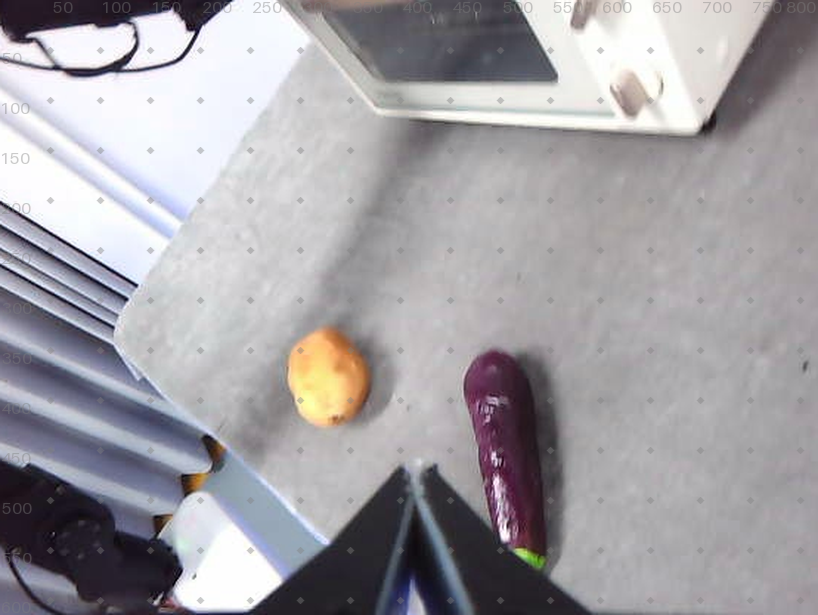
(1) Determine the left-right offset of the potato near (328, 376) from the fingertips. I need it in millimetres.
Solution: Best guess: 72 millimetres left.
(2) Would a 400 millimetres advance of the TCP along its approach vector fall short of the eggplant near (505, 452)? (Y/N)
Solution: N
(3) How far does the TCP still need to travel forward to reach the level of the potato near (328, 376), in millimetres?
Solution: Around 365 millimetres forward.
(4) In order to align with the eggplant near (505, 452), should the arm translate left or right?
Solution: It's right for the eggplant near (505, 452).
